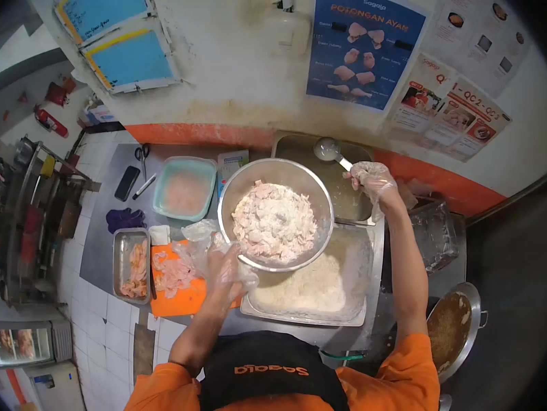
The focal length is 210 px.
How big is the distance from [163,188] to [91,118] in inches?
88.90

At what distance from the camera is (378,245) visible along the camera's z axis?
26.58 inches

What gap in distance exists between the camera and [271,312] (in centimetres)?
47.6

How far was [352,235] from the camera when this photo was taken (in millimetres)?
548

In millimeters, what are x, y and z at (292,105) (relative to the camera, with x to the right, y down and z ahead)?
(55, -270, 518)

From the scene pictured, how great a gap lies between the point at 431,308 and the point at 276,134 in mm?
841

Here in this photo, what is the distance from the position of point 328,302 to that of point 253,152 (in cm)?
57.9

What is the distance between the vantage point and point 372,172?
1.363 ft

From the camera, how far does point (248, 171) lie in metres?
0.602

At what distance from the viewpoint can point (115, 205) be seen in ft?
2.216

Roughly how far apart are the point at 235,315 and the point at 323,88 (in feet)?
2.337

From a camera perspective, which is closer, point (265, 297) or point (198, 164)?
point (265, 297)

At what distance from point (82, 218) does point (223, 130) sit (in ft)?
7.531

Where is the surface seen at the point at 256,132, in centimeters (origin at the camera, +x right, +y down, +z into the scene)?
(-5.3, -24.0, 66.3)

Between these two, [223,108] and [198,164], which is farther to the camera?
[198,164]

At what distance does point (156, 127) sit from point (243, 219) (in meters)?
0.522

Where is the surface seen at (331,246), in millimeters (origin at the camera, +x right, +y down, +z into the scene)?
(187, 131, 651)

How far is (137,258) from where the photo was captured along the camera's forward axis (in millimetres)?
587

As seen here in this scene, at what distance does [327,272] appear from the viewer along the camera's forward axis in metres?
0.630

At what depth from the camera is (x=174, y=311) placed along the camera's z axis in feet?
1.930
